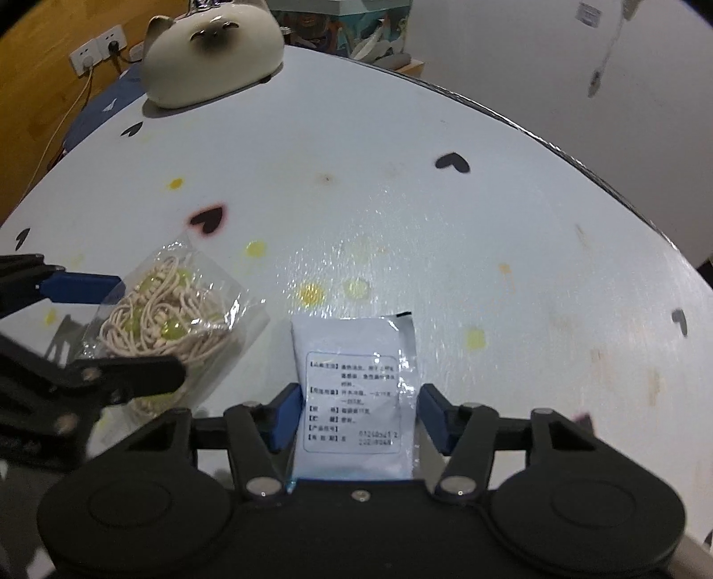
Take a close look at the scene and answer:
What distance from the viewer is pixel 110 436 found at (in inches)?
5.84

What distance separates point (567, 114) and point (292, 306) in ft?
2.98

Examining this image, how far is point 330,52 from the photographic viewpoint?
0.62 metres

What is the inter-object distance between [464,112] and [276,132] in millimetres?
190

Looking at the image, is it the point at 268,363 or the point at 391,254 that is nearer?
the point at 268,363

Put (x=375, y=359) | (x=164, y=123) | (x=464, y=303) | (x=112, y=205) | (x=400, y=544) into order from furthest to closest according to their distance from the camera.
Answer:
1. (x=164, y=123)
2. (x=112, y=205)
3. (x=464, y=303)
4. (x=375, y=359)
5. (x=400, y=544)

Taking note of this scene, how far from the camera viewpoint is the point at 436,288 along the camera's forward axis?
0.20m

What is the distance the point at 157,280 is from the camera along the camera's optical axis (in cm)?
15.9

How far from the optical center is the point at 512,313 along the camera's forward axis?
19.3 centimetres

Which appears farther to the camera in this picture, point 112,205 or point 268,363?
point 112,205

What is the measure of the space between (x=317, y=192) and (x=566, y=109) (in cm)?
83.9

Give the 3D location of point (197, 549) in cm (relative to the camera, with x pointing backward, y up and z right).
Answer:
(-3.9, -4.0, -2.7)

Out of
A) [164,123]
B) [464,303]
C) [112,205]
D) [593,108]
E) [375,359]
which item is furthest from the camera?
[593,108]

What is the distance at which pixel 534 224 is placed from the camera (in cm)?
22.6

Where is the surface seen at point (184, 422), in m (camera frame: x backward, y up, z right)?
(-0.082, -0.033, -0.051)

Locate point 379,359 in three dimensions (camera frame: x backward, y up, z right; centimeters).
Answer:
(-15.9, -2.4, 0.8)

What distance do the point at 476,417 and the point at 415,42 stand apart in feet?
3.54

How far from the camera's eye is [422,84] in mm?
308

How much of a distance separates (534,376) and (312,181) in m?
0.20

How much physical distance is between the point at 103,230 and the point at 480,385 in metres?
0.31

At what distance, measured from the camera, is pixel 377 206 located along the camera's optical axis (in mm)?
224

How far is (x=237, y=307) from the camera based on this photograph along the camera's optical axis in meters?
0.19
